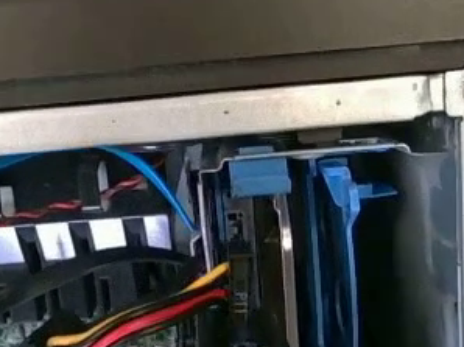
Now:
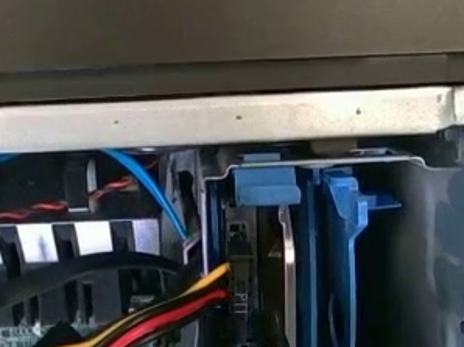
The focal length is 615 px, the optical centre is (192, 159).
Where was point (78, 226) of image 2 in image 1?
[93, 224]
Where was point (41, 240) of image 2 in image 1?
[59, 238]
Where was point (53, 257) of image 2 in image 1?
[71, 254]
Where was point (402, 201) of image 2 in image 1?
[399, 189]
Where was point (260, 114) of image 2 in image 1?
[246, 108]
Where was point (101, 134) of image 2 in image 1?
[102, 133]
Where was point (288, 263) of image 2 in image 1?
[286, 250]
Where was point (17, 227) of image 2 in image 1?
[36, 227]
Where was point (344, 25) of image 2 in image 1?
[321, 22]
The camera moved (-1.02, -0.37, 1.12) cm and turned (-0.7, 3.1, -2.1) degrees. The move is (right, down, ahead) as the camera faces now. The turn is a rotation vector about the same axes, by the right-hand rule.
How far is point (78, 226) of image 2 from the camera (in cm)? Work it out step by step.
Same point in image 1: (93, 224)
Lens distortion: small
Corrected for the turn = (93, 224) rotated by (0.7, -3.1, 2.1) degrees = (56, 213)
Shift in x = 56 − 78 = -22 px
Pixels from centre = 56 − 192 = -136 px
Depth = (focal length × move right − pixels from centre × move ahead) ÷ shift = (615 × (-1.02) − (-136) × 1.12) ÷ (-22) = (-627.3 − (-152.32)) ÷ (-22) = -474.98 ÷ (-22) = 21.6 cm
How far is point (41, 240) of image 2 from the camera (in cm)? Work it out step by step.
Same point in image 1: (59, 238)
Lens distortion: small
Corrected for the turn = (59, 238) rotated by (0.7, -3.1, 2.1) degrees = (21, 226)
Shift in x = 21 − 41 = -20 px
Pixels from centre = 21 − 192 = -171 px
Depth = (focal length × move right − pixels from centre × move ahead) ÷ shift = (615 × (-1.02) − (-171) × 1.12) ÷ (-20) = (-627.3 − (-191.52)) ÷ (-20) = -435.78 ÷ (-20) = 21.8 cm
